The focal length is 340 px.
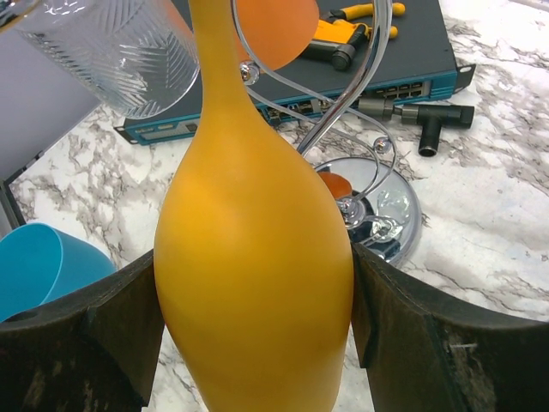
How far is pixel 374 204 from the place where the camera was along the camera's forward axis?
36.5cm

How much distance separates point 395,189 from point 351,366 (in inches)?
7.34

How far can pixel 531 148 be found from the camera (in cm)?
35.6

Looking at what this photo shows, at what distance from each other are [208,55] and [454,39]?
1.588 feet

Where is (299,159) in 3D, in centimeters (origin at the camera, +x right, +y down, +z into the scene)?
(0.7, -1.4, 9.9)

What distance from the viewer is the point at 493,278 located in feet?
1.030

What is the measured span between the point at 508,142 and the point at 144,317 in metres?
0.406

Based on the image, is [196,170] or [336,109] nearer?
[196,170]

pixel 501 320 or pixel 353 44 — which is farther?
pixel 353 44

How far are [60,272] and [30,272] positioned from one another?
0.263ft

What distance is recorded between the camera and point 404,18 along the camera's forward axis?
420mm

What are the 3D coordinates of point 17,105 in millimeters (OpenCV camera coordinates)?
(-439, -175, 562)

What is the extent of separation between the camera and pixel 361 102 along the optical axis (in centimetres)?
40.1

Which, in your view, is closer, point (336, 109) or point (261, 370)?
point (261, 370)

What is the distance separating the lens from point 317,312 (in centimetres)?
9.7

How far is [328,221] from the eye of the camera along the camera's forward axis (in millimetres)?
99

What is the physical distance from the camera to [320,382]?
11.1cm
